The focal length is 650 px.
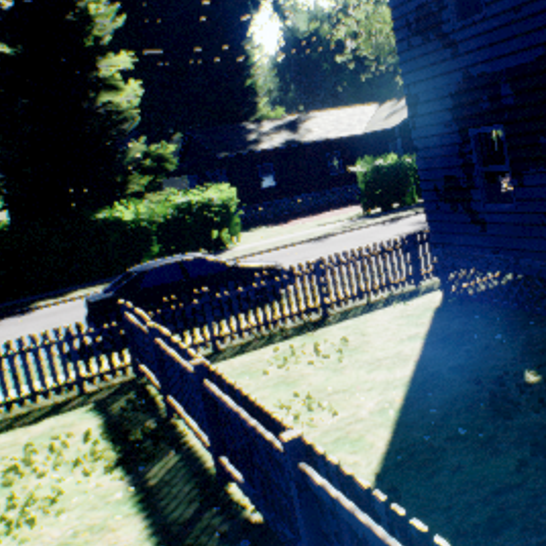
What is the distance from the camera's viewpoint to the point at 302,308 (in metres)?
14.8

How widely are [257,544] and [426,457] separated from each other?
2.07m

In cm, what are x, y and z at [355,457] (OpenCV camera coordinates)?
(104, 216, 798)

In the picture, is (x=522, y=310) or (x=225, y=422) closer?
(x=225, y=422)

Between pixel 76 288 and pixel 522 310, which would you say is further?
pixel 76 288

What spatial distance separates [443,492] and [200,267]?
11183 mm

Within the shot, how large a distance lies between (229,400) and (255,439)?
667mm

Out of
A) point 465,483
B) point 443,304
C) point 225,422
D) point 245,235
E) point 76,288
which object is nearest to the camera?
point 465,483

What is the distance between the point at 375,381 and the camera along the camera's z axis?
10199 millimetres

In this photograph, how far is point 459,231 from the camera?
1301 centimetres

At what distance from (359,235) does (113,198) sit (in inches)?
460

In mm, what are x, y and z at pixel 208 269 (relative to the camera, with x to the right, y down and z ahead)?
(-1442, -160, 17109)

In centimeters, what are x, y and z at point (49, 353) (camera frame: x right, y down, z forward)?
(-385, 136, 1330)

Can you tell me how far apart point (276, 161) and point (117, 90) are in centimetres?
1350

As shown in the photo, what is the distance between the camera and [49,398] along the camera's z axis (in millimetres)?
13385

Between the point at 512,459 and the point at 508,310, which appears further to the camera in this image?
the point at 508,310

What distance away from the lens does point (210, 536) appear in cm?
721

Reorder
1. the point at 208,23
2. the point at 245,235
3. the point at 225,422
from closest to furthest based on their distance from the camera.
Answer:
the point at 225,422, the point at 245,235, the point at 208,23

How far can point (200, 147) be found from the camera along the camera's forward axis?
4700cm

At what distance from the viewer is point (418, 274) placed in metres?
15.7

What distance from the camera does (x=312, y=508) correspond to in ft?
17.7

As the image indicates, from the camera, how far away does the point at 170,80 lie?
6019cm

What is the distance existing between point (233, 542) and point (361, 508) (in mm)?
2931
